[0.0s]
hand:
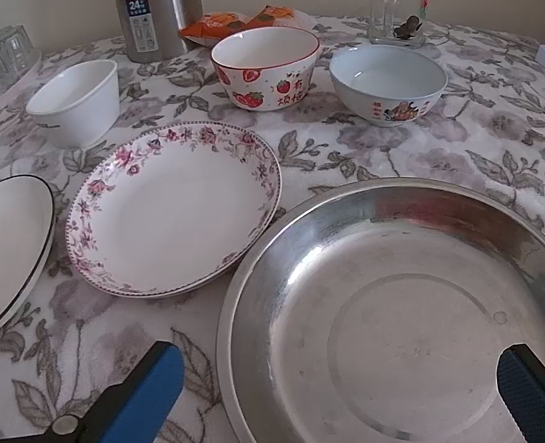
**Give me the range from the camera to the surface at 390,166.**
313 mm

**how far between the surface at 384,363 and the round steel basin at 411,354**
18 mm

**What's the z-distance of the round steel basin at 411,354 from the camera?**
211 mm

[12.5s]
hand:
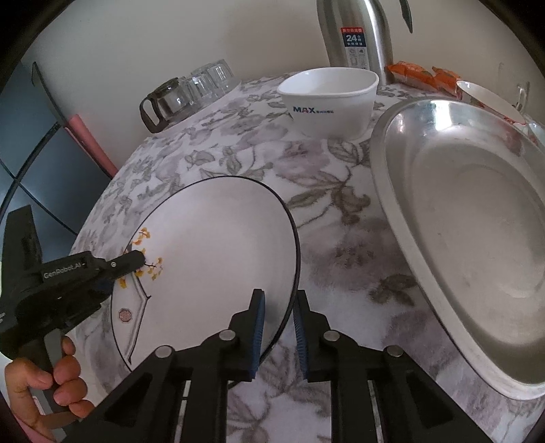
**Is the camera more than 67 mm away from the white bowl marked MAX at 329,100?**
Yes

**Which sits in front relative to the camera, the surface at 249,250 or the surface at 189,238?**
The surface at 249,250

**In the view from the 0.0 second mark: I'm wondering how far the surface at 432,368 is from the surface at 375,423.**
50 mm

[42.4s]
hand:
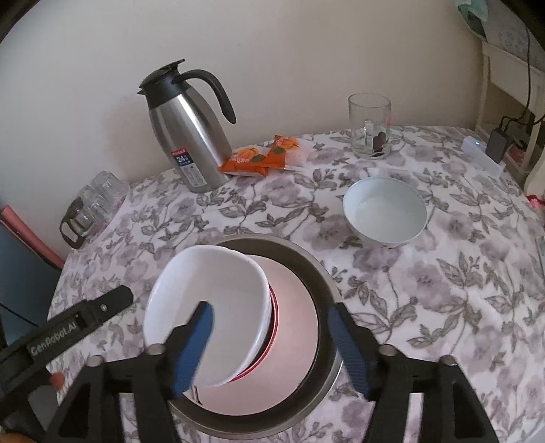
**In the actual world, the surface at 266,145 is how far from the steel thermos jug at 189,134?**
201 mm

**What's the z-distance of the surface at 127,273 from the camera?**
379 mm

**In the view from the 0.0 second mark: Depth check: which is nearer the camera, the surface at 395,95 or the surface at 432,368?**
The surface at 432,368

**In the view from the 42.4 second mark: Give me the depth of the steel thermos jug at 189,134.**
373 mm

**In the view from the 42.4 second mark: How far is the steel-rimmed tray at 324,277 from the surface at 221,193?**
298 mm

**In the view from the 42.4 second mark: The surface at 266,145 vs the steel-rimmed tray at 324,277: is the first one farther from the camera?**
Yes

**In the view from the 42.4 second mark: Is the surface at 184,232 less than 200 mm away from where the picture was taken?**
No

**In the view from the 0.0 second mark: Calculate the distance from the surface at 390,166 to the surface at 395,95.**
96 mm

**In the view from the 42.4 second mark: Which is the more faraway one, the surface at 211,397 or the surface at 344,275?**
The surface at 344,275

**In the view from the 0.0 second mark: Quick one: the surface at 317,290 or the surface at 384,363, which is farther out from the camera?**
The surface at 317,290

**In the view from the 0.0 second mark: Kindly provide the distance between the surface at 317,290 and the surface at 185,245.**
105 mm

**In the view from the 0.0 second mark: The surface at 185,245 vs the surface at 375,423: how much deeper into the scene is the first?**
94 mm

